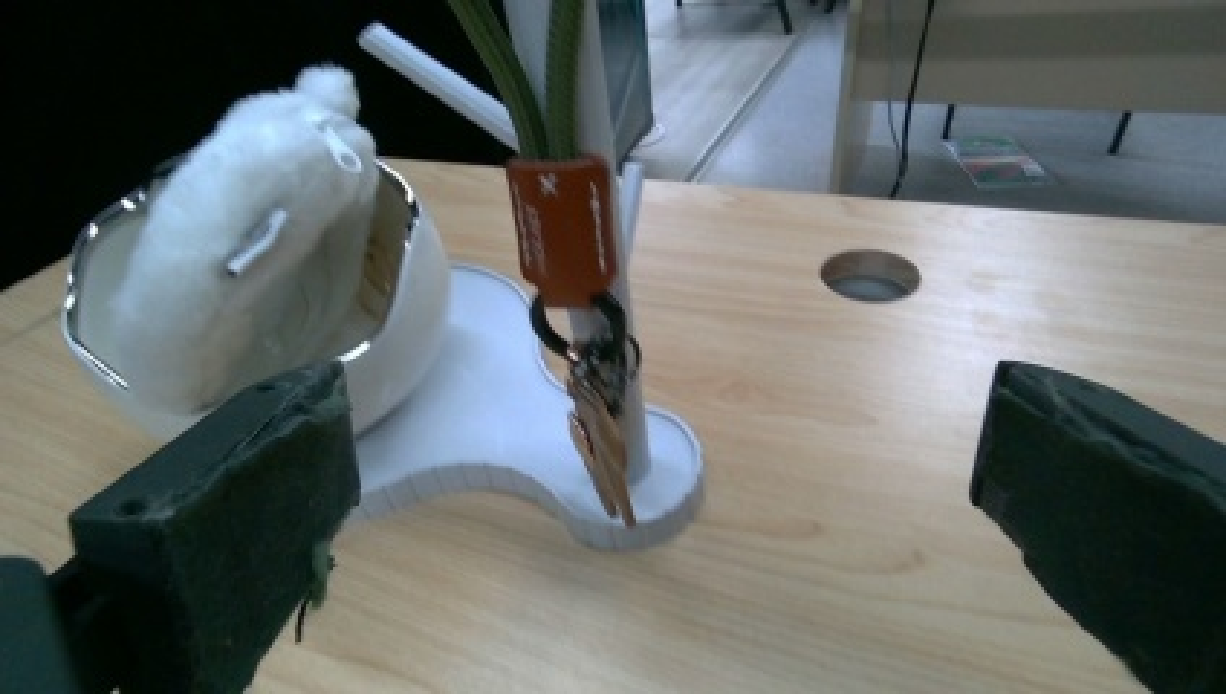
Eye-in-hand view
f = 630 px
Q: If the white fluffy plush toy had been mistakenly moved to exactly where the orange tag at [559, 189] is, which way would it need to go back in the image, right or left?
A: Left
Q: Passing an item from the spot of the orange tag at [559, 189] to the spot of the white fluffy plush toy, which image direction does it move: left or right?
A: Left
